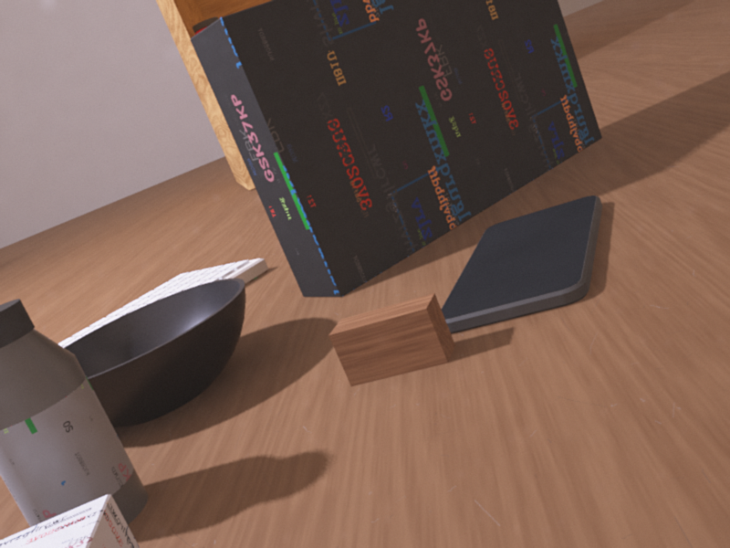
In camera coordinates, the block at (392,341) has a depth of 14.4 inches.
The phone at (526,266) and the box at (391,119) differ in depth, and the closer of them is the phone.
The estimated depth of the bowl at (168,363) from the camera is 16.4 inches.
